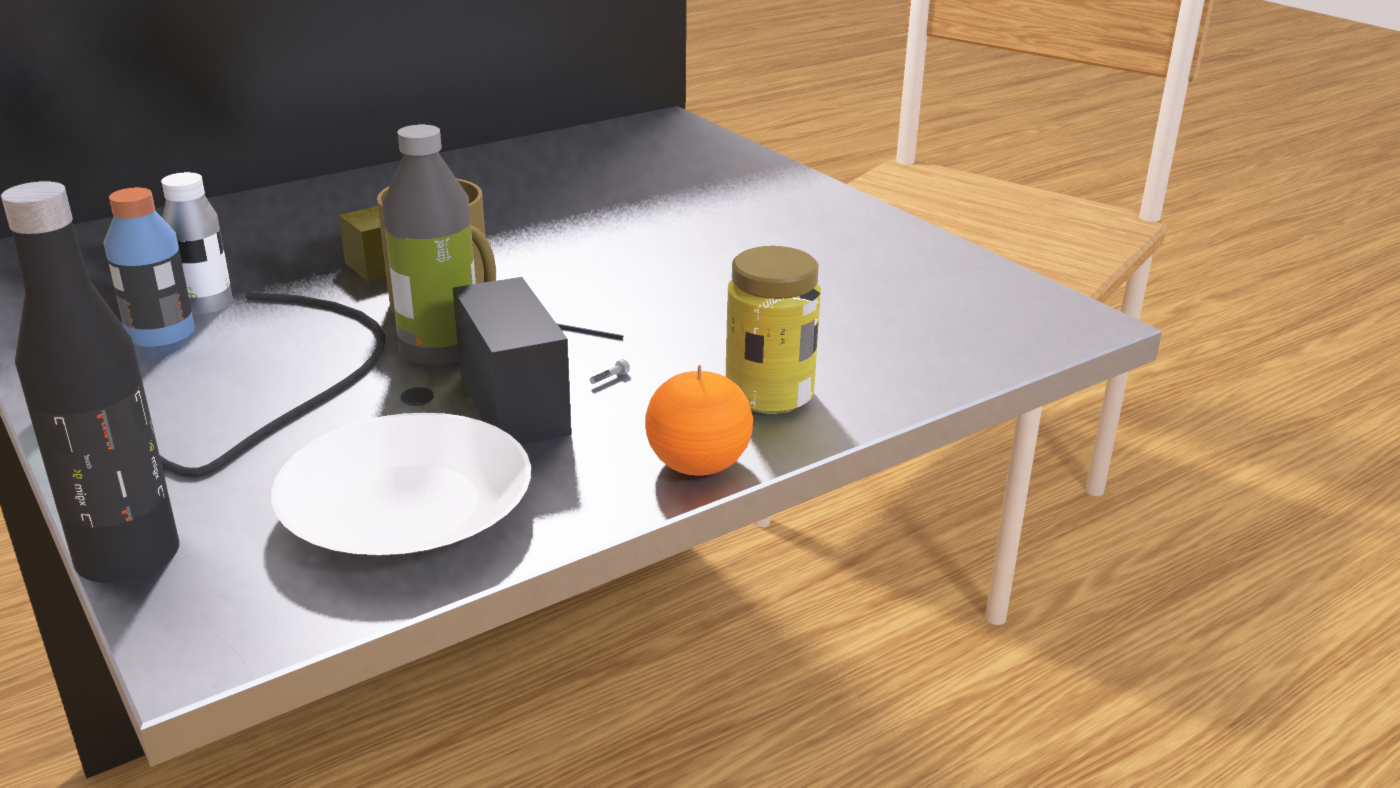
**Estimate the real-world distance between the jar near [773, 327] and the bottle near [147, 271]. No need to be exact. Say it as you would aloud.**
Forty-eight centimetres.

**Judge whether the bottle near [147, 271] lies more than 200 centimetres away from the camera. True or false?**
False.

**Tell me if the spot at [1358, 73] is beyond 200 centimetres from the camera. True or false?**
True.

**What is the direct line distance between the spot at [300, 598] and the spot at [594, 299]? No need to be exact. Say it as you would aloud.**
Forty-three centimetres.

